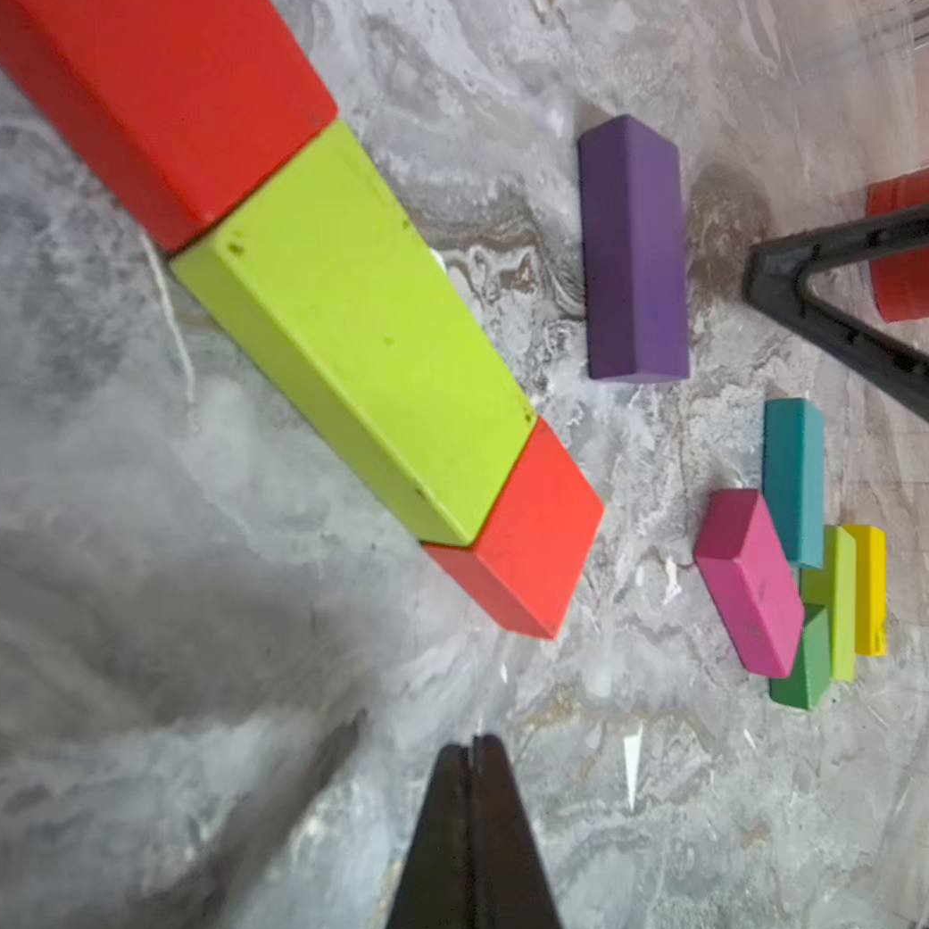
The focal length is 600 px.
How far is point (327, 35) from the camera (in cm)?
10.3
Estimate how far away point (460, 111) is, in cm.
12.5
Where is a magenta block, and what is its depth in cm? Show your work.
Position in the image: (739, 554)
Edge pixels: (715, 493), (786, 676)
Span in the image = sqrt((786 - 715)^2 + (676 - 493)^2) = 196 px
Physical span: about 6.4 cm
Depth = focal length * physical span / span in the image = 600 * 6.4 / 196 = 19.6 cm
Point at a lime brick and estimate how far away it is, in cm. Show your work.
Position in the image: (317, 279)
Edge pixels: (254, 194), (503, 485)
Span in the image = sqrt((503 - 254)^2 + (485 - 194)^2) = 383 px
Physical span: about 5.8 cm
Depth = focal length * physical span / span in the image = 600 * 5.8 / 383 = 9.1 cm
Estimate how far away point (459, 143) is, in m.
0.124
